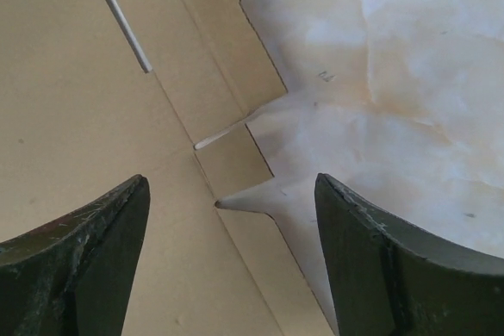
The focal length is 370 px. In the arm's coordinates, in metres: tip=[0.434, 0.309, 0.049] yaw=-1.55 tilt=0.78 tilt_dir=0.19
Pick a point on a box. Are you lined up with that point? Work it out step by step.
Box: at (72, 59)
Where the gripper would land if lowered vertically: (242, 169)
Error right in the picture ≈ -0.085 m
Error up in the picture ≈ 0.053 m
Picture right, in the arm's axes = (cos(yaw), sin(yaw)) = (cos(-1.55), sin(-1.55)) = (0.021, -1.000)
Picture up, in the arm's axes = (-sin(yaw), cos(yaw)) = (1.000, 0.021)
Move = error right × picture right + error up × picture up = -0.085 × (0.021, -1.000) + 0.053 × (1.000, 0.021) = (0.051, 0.086) m
Goal = tip + move = (0.434, 0.309) + (0.051, 0.086) = (0.485, 0.395) m
Distance to move = √(0.051² + 0.086²) = 0.100 m
Lined up (within 0.02 m)? 0.100 ≥ 0.02, so no
